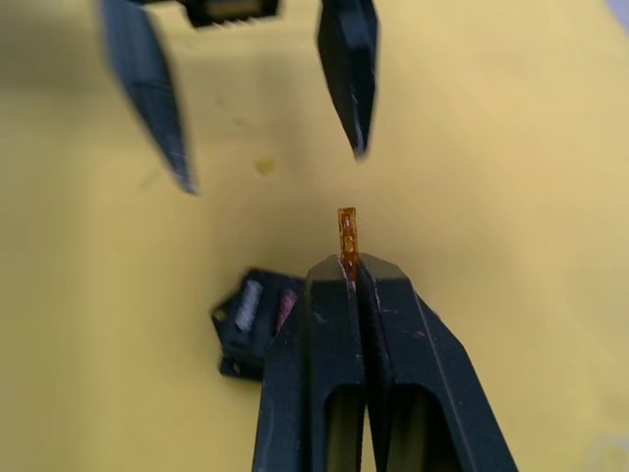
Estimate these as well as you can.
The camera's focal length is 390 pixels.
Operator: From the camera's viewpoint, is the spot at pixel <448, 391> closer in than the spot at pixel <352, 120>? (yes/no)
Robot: yes
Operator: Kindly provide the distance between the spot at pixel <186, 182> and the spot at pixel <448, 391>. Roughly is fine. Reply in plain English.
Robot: Straight line: 9 centimetres.
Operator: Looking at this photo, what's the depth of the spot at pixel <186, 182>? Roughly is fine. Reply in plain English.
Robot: Looks like 11 centimetres.
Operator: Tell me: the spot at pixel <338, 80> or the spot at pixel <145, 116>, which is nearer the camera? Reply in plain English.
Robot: That's the spot at pixel <145, 116>.
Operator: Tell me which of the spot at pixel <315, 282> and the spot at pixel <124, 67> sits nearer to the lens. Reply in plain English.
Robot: I'd say the spot at pixel <315, 282>.
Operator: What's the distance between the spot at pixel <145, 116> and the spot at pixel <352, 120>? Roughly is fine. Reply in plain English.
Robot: Straight line: 6 centimetres.
